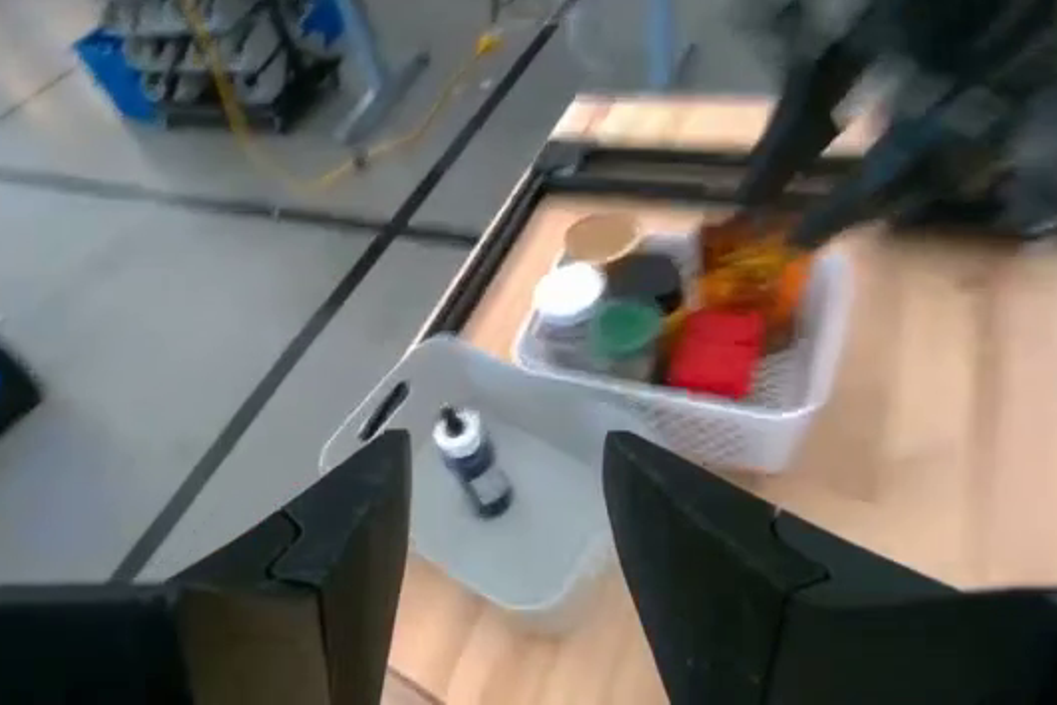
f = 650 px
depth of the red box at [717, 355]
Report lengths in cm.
Around 40.2 cm.
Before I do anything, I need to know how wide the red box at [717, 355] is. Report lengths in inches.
Best guess: 2.0 in.
